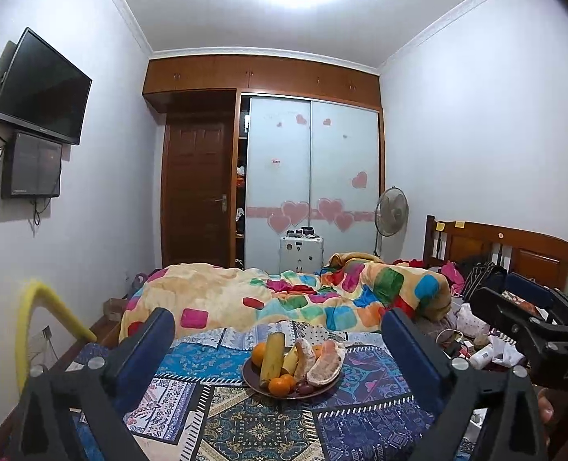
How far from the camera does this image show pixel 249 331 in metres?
0.72

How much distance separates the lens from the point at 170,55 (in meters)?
1.97

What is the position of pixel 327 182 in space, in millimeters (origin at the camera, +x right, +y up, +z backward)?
(429, 470, -2405)

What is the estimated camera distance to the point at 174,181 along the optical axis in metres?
2.73

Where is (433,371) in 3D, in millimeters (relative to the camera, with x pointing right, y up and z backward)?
(54, -50, -68)

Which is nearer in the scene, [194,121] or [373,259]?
[373,259]

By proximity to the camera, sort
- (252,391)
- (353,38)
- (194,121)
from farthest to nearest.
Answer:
1. (194,121)
2. (353,38)
3. (252,391)

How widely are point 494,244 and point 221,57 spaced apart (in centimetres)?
283.1

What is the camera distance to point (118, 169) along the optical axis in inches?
68.65

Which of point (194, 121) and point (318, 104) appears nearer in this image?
point (318, 104)

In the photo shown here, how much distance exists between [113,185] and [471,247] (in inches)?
105.48

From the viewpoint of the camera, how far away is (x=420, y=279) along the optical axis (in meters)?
0.81

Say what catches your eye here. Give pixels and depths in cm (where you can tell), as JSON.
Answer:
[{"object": "long yellow-green fruit", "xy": [273, 359], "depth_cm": 41.1}, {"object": "standing fan", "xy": [391, 212], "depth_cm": 196.7}, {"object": "dark round plate", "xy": [256, 386], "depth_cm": 38.9}, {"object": "wooden headboard", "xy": [514, 253]}, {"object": "patterned bedspread", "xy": [262, 436], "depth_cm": 27.8}, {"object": "wall television", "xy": [42, 88]}]

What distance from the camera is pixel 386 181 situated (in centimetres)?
244.2

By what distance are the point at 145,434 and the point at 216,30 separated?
8.808 feet

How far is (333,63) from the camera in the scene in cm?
224.8

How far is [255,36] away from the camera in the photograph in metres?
1.88

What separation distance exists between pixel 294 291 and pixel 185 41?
2.53 metres
